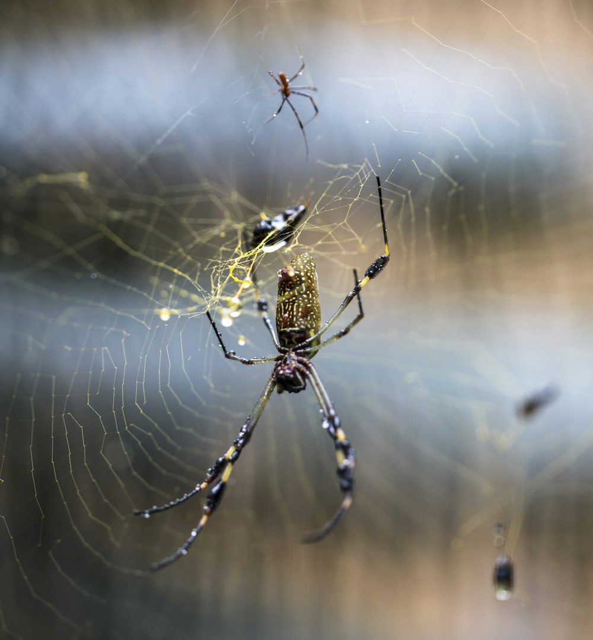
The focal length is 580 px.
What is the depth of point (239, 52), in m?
0.186
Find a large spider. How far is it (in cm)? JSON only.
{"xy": [287, 378], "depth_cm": 12.2}
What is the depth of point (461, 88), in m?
0.182
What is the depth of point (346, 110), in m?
0.178
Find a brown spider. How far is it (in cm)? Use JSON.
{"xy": [285, 99], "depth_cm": 13.7}
